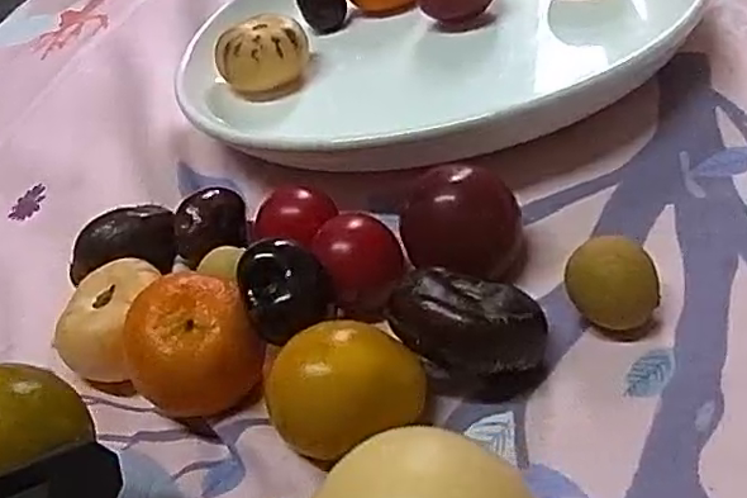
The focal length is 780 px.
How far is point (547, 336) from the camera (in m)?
0.228
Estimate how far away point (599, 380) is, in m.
0.213
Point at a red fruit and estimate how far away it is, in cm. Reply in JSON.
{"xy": [457, 224], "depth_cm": 23.4}
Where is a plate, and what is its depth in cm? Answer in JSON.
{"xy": [401, 93], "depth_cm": 33.4}
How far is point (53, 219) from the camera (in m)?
0.356
